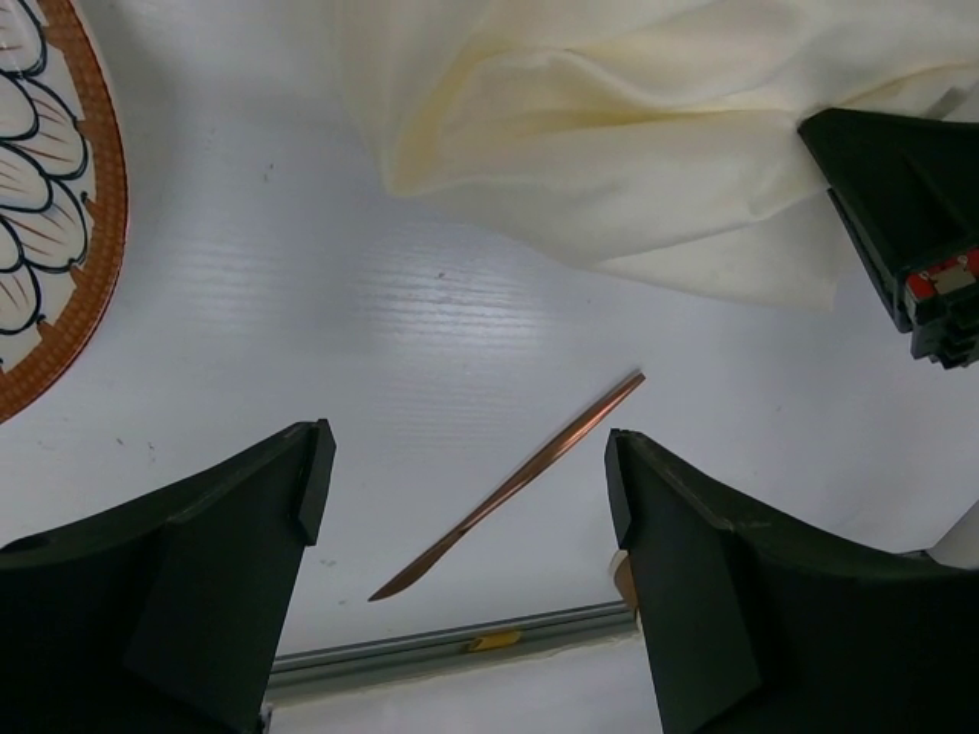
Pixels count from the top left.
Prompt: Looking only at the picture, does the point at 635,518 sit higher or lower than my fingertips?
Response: lower

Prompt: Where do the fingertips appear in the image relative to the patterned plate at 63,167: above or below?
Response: below

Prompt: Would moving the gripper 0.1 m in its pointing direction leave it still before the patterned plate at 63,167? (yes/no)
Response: no

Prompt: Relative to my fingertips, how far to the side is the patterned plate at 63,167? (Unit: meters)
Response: 0.112 m left

